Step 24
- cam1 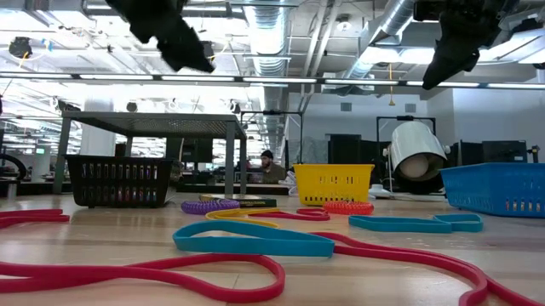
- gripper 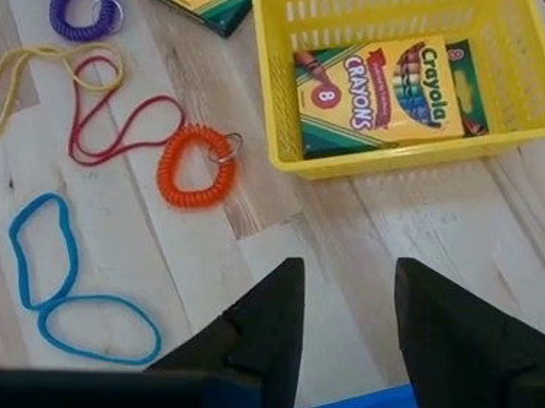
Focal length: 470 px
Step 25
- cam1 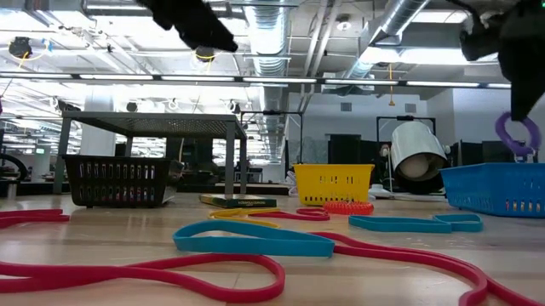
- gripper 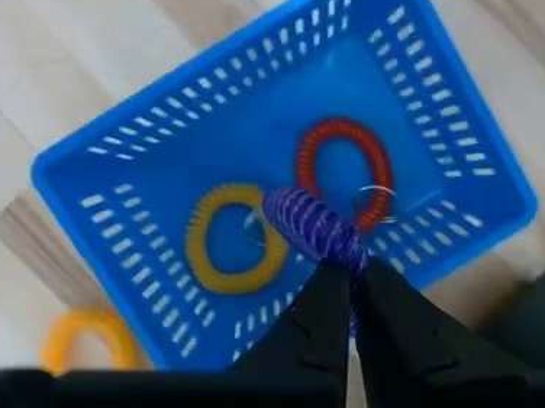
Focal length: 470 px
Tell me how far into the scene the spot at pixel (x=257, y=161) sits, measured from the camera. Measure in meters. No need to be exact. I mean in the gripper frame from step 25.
It's roughly 0.22m from the lens.
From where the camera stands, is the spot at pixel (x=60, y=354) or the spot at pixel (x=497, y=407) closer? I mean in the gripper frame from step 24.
the spot at pixel (x=497, y=407)
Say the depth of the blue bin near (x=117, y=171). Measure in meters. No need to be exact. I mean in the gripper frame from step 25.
Approximately 0.21m.
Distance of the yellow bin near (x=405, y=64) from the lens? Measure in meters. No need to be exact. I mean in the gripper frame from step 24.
I'd say 0.29m.
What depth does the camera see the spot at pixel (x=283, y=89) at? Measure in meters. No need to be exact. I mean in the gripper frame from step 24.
Close to 0.27m.
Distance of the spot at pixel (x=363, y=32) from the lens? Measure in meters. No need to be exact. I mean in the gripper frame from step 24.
Around 0.29m.
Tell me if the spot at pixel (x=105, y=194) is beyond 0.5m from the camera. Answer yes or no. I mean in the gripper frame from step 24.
No
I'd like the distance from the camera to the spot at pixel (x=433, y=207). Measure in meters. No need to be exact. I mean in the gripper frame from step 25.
The depth is 0.22m.
